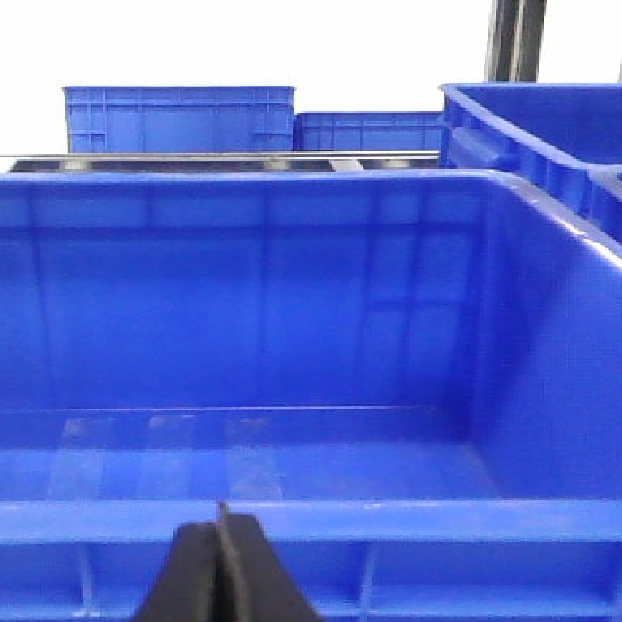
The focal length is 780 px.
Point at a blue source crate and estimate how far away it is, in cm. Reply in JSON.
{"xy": [121, 120], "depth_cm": 148.8}
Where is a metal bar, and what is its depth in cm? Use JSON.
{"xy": [511, 67], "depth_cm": 165.9}
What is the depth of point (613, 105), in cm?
76.4
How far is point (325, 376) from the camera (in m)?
0.519
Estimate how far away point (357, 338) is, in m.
0.506
